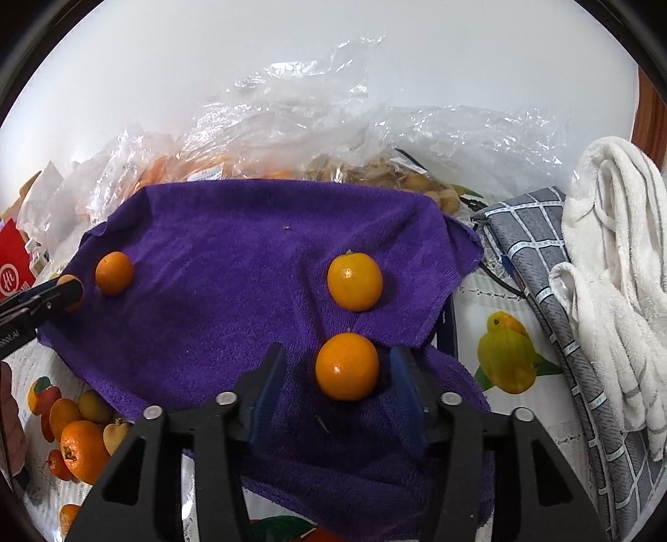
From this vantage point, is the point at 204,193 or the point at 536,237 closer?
the point at 536,237

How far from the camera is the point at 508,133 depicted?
0.148m

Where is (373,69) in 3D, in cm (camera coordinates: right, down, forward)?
(3.2, -19.7, 17.4)

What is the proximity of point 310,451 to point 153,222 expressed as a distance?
0.916 ft

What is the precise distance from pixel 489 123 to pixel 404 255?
0.134 metres

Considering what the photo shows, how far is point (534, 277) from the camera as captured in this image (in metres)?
0.144

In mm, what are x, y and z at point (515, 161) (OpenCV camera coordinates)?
(159, -110, 171)

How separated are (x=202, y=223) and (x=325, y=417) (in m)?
0.210

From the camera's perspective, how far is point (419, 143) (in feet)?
0.574

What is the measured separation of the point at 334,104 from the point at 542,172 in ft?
0.730

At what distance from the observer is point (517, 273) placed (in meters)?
0.168

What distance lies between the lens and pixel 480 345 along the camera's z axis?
145 mm

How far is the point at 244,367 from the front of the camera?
0.429 feet

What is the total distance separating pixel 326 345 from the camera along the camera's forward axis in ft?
0.393

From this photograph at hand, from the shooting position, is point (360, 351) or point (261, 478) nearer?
point (261, 478)

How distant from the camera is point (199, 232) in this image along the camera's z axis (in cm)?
21.5

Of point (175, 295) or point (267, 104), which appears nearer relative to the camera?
point (175, 295)

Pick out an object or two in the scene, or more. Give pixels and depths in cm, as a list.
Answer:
- round kumquat (347, 366): 10.8 cm
